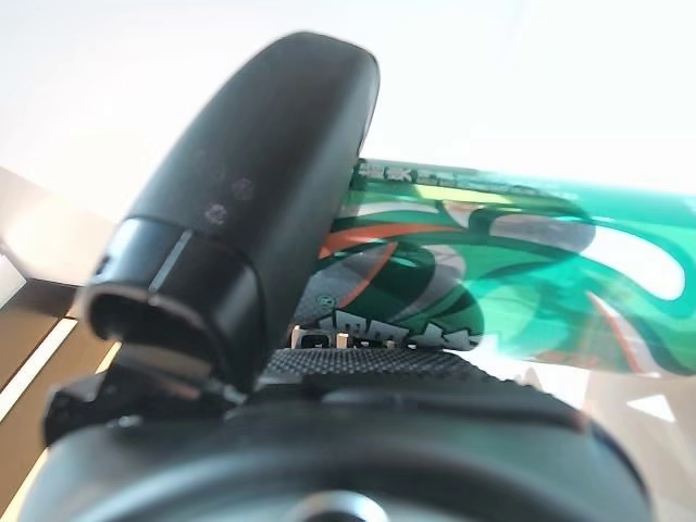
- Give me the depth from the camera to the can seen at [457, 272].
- approximately 9.1 centimetres
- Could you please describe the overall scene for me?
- A black gripper fills the lower and left parts of the view, with a dark textured pad visible. Next to it is a shiny green cylindrical object with orange, white and dark swirls and some printed characters. The background is very bright and mostly white, with some brown at the lower left.
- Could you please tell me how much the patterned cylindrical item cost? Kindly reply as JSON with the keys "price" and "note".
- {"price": null, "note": "The price can't be told from the photo."}
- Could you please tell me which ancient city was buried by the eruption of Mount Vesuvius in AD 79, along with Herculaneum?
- The city of Pompeii was buried along with Herculaneum in that eruption.
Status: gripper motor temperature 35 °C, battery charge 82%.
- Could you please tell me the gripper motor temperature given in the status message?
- The gripper motor temperature is 35 °C.
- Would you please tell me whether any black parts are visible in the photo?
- Yes, there are.
